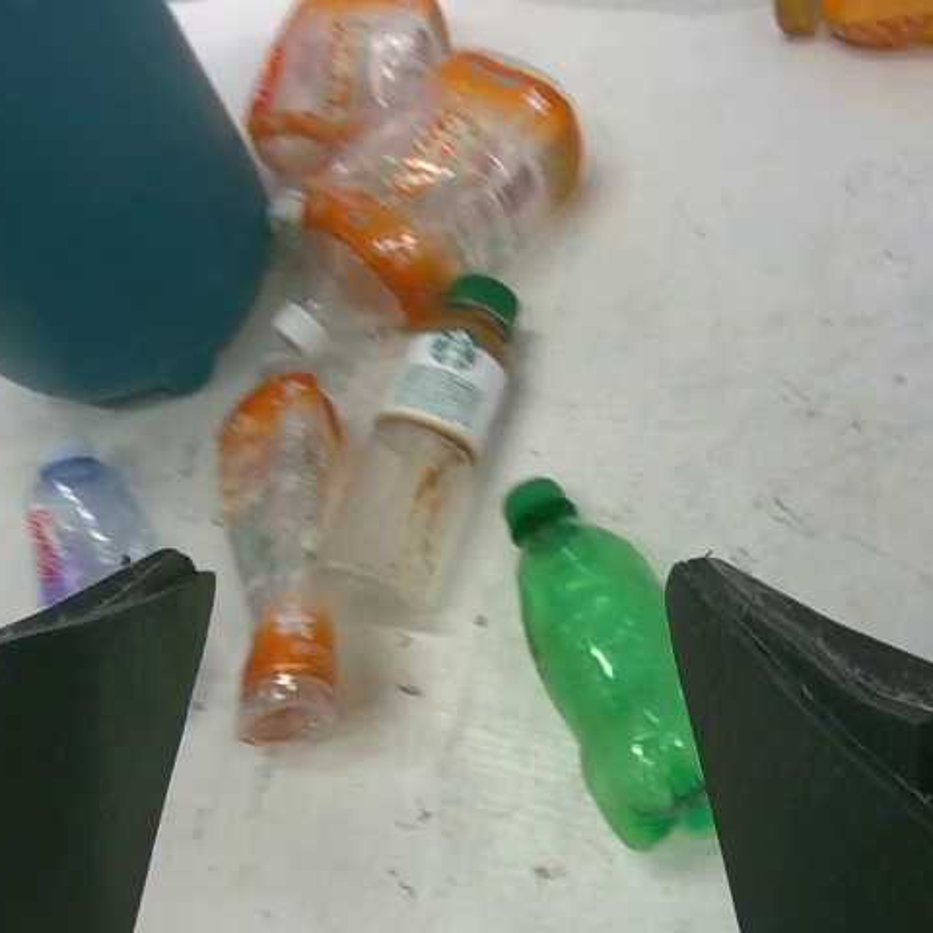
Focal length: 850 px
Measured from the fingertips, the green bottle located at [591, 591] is 19.1 centimetres away.
